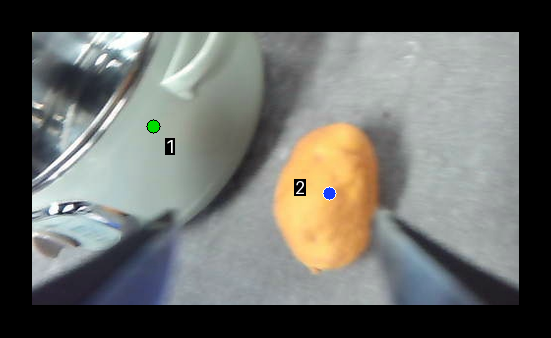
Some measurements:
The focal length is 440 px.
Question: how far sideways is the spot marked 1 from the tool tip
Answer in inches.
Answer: Maybe 3.1 inches left.

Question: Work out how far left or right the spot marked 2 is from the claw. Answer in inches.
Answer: 1.2 inches right.

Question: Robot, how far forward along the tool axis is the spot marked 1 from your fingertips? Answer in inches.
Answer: 5.9 inches in the pointing direction.

